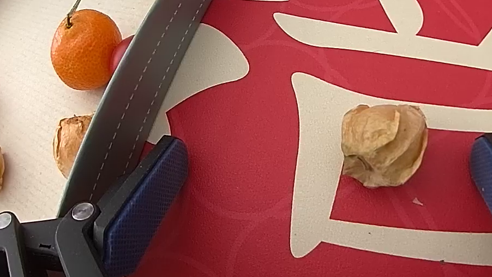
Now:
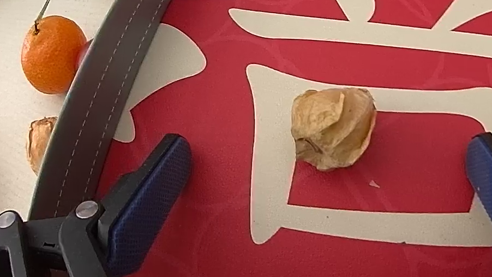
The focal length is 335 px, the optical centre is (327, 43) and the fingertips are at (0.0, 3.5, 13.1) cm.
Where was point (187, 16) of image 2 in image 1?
[229, 17]
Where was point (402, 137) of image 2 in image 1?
[447, 156]
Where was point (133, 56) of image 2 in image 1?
[172, 57]
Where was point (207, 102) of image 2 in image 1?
[249, 109]
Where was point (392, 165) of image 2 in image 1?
[437, 183]
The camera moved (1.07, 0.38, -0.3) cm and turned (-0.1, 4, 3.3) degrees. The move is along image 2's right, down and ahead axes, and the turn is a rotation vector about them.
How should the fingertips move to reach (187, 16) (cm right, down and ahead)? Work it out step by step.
Same point in image 1: (229, 17)
Lens distortion: too large to triangulate
Depth by eye ≈ 15.3 cm
Right of the camera ≈ -6.8 cm
Down from the camera ≈ -1.3 cm
From the fingertips = (right, down, depth) - fingertips = (-6.8, -1.3, 15.3) - (0.0, 3.5, 13.1) = (-6.8, -4.8, 2.2) cm
Is that point where the fingertips would close? no
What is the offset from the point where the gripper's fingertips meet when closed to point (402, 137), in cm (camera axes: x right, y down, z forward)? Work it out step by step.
Same point in image 1: (447, 156)
Lens distortion: too large to triangulate
Depth by eye ≈ 11.8 cm
Right of the camera ≈ 2.8 cm
Down from the camera ≈ 3.5 cm
From the fingertips = (right, down, depth) - fingertips = (2.8, 3.5, 11.8) - (0.0, 3.5, 13.1) = (2.8, 0.0, -1.3) cm
Is that point where the fingertips would close? maybe
